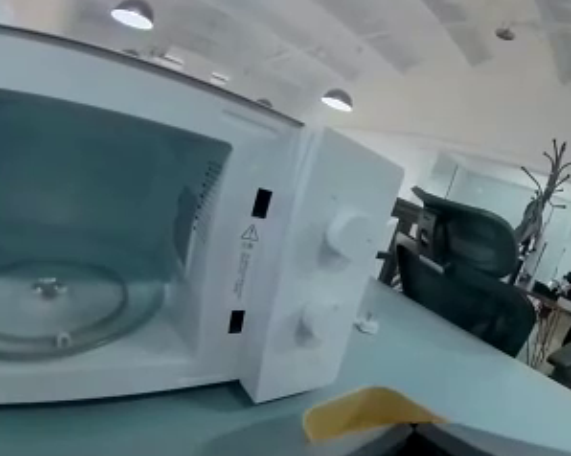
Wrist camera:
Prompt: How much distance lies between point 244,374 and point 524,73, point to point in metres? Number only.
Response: 5.251

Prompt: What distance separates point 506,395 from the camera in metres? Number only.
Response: 0.314

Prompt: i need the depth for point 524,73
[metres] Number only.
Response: 3.264

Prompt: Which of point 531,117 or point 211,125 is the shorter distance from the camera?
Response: point 211,125

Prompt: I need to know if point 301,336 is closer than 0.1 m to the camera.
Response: no

